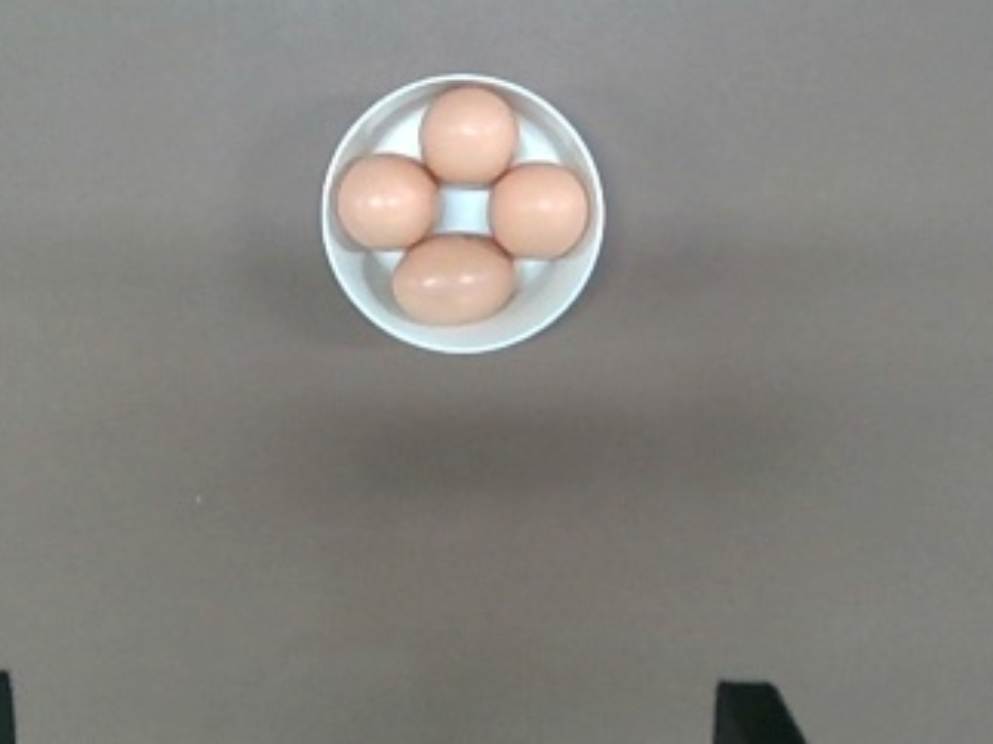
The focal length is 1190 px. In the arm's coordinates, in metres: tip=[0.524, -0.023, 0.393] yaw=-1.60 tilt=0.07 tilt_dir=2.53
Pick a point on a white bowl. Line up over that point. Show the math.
White bowl: pixel (388, 130)
Going straight down, the gripper lands at: (452, 267)
Error right in the image ≈ -0.029 m
Error up in the image ≈ 0.057 m
Image right, in the arm's axes = (cos(yaw), sin(yaw)) = (cos(-1.60), sin(-1.60)) = (-0.029, -1.000)
Image up, in the arm's axes = (-sin(yaw), cos(yaw)) = (1.000, -0.029)
Move = error right * image right + error up * image up = -0.029 * (-0.029, -1.000) + 0.057 * (1.000, -0.029) = (0.058, 0.027) m
Target = tip + move = (0.524, -0.023) + (0.058, 0.027) = (0.582, 0.004) m
Distance to move = sqrt(0.058^2 + 0.027^2) = 0.064 m
Already lined up (within 0.02 m)? 0.064 >= 0.02, so no
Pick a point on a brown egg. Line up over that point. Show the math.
Brown egg: pixel (456, 281)
Going straight down, the gripper lands at: (452, 267)
Error right in the image ≈ 0.002 m
Error up in the image ≈ -0.006 m
Image right, in the arm's axes = (cos(yaw), sin(yaw)) = (cos(-1.60), sin(-1.60)) = (-0.029, -1.000)
Image up, in the arm's axes = (-sin(yaw), cos(yaw)) = (1.000, -0.029)
Move = error right * image right + error up * image up = 0.002 * (-0.029, -1.000) + (-0.006) * (1.000, -0.029) = (-0.006, -0.002) m
Target = tip + move = (0.524, -0.023) + (-0.006, -0.002) = (0.518, -0.025) m
Distance to move = sqrt((-0.006)^2 + (-0.002)^2) = 0.006 m
Already lined up (within 0.02 m)? 0.006 < 0.02, so yes
